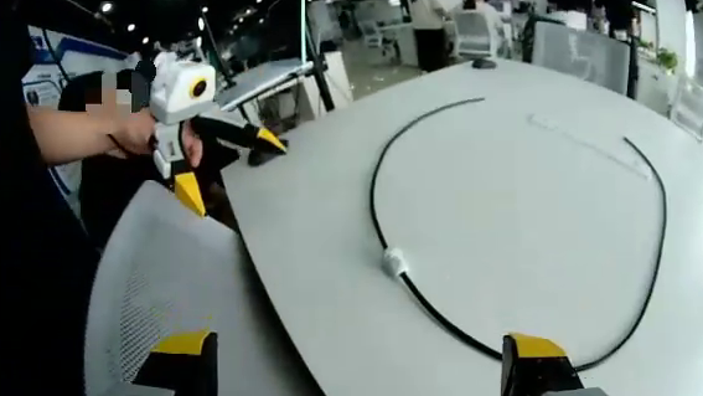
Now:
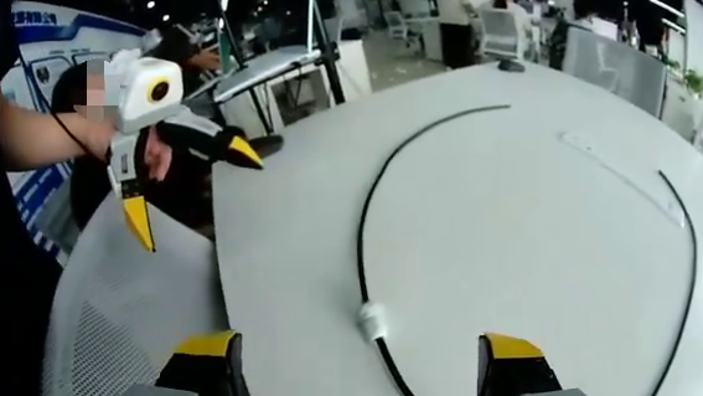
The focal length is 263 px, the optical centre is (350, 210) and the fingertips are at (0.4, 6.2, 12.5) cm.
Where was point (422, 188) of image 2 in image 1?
[417, 166]
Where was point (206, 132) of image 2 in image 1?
[236, 124]
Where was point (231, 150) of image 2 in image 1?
[259, 139]
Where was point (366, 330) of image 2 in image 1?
[390, 269]
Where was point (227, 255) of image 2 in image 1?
[253, 234]
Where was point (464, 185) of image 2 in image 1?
[452, 161]
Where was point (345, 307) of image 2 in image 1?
[368, 257]
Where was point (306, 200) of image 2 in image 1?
[320, 184]
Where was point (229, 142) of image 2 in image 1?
[257, 132]
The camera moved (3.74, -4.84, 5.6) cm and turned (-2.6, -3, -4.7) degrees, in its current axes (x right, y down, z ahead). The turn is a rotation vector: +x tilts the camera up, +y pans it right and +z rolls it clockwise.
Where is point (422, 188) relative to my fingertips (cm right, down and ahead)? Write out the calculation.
Same point in image 1: (417, 166)
Lens distortion: small
With the camera's turn undone = (417, 166) rotated by (2.6, 3, 4.7) degrees = (436, 159)
Disparity in y = 159 − 188 = -29 px
Pixels from centre = 159 − 210 = -51 px
Depth = (focal length × move down − pixels from centre × move ahead) ÷ disparity = (263 × (-4.84) − (-51) × 5.6) ÷ (-29) = (-1272.92 − (-285.6)) ÷ (-29) = -987.32 ÷ (-29) = 34.0 cm
Right of the camera ≈ 9.6 cm
Down from the camera ≈ -3.0 cm
Offset = (right, down, depth) − fingertips = (9.6, -3.0, 34.0) − (0.4, 6.2, 12.5) = (9.2, -9.2, 21.5) cm
Between the fingers? no
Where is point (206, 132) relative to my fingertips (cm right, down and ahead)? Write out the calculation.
Same point in image 1: (236, 124)
Lens distortion: too large to triangulate
Depth by eye ≈ 25.5 cm
Right of the camera ≈ -16.2 cm
Down from the camera ≈ -8.8 cm
Offset = (right, down, depth) − fingertips = (-16.2, -8.8, 25.5) − (0.4, 6.2, 12.5) = (-16.6, -15.0, 13.0) cm
Between the fingers? no
